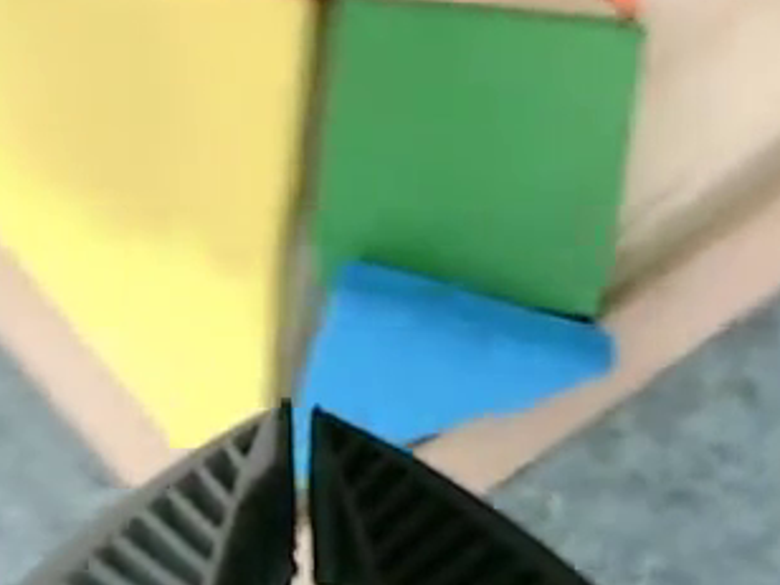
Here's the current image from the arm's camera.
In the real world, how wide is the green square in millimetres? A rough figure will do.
37 millimetres

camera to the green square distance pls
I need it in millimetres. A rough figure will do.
139 millimetres

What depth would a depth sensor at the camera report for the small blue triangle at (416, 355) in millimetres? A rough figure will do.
143 millimetres

